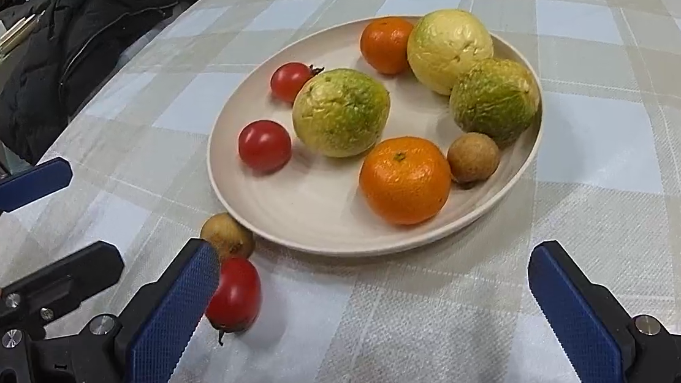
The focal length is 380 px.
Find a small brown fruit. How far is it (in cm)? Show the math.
Position in the image: (474, 152)
Opposite edges: (466, 134), (481, 181)
Size in the image = √((481 - 466)² + (181 - 134)²) = 49 px
Real size ≈ 2.5 cm
Distance from the camera = focal length × real size / size in the image = 380 × 2.5 / 49 = 19.4 cm
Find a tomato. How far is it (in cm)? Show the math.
Position in the image: (263, 141)
Opposite edges: (238, 146), (290, 146)
Size in the image = 290 - 238 = 52 px
Real size ≈ 3.2 cm
Distance from the camera = focal length × real size / size in the image = 380 × 3.2 / 52 = 23.4 cm
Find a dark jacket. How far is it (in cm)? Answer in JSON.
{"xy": [79, 39], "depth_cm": 58.2}
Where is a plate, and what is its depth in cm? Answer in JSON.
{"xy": [311, 205], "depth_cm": 20.7}
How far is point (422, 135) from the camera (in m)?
0.231
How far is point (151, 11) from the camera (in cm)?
74.5
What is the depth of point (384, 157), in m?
0.176
